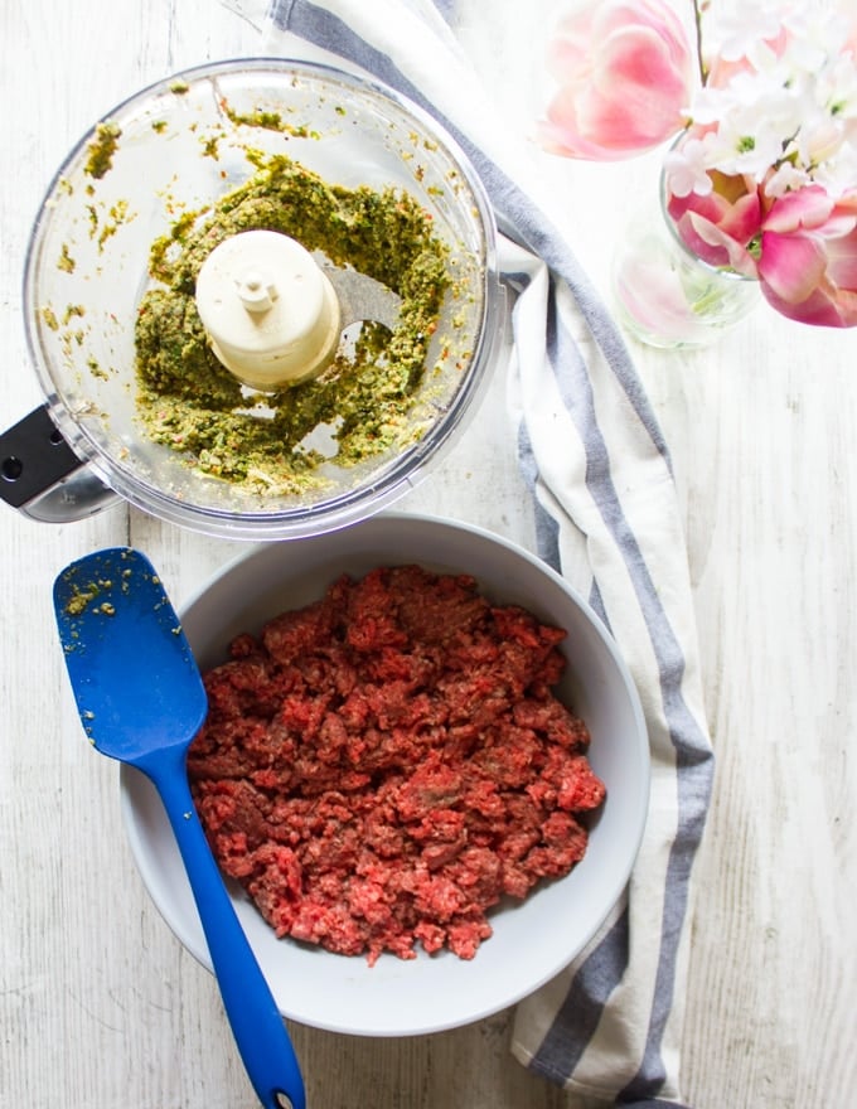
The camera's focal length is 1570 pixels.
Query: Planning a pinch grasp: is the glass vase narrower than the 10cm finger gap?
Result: Yes
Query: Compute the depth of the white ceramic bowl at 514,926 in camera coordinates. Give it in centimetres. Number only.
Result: 73.7
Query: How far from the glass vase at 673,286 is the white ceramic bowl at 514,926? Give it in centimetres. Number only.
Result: 31.3
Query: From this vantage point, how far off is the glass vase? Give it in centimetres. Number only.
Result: 74.9
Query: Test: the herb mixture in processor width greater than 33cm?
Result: No
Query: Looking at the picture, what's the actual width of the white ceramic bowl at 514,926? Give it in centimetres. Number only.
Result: 24.2
